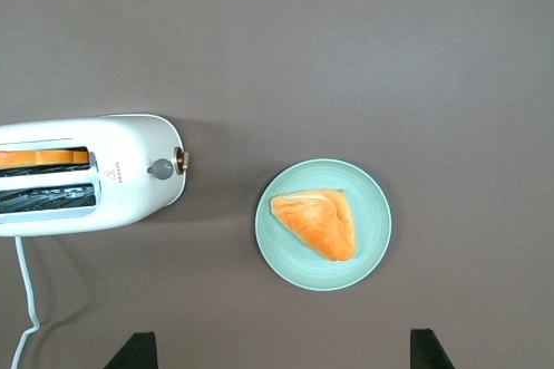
What is the full left/right, up/down, forward/back move of the jaws toward the toaster button at (x=161, y=168), in metres? 0.17 metres to the left, 0.02 metres up and 0.35 metres forward
